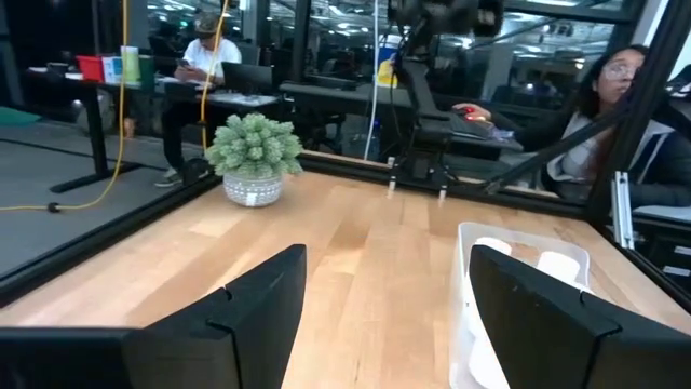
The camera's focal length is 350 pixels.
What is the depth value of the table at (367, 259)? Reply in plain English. The depth of the table at (367, 259) is 18.4 in.
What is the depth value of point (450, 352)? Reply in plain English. The depth of point (450, 352) is 12.8 in.
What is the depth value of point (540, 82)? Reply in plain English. The depth of point (540, 82) is 105.0 in.
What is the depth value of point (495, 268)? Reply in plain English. The depth of point (495, 268) is 3.4 in.
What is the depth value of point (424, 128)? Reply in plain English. The depth of point (424, 128) is 27.6 in.
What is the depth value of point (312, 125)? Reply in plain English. The depth of point (312, 125) is 51.4 in.
